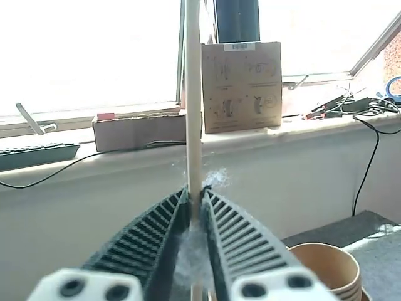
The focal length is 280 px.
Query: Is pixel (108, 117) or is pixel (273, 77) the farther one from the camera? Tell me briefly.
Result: Probably pixel (273, 77).
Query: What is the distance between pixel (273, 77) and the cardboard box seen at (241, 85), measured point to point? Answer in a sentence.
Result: That's roughly 7.4 centimetres.
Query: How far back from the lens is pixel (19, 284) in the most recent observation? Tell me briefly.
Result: Depth: 45.2 centimetres.
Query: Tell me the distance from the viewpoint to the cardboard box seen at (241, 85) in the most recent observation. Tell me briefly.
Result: Approximately 58.8 centimetres.
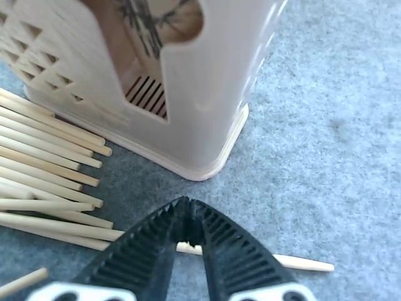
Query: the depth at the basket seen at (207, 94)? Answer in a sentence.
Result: It's about 9.4 centimetres away.
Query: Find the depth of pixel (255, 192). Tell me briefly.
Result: 17.3 centimetres.
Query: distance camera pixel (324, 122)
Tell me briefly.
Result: 19.7 centimetres, roughly.
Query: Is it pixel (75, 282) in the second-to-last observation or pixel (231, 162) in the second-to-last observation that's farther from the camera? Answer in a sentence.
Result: Pixel (231, 162) in the second-to-last observation is deeper.
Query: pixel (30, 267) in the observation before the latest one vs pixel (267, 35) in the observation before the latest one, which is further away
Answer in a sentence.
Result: I'd go with pixel (267, 35) in the observation before the latest one.
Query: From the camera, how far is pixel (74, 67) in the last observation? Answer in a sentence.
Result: I'd estimate 11.9 centimetres.
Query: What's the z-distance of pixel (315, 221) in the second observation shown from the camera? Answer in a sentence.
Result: Pixel (315, 221) in the second observation shown sits about 16.9 centimetres away.
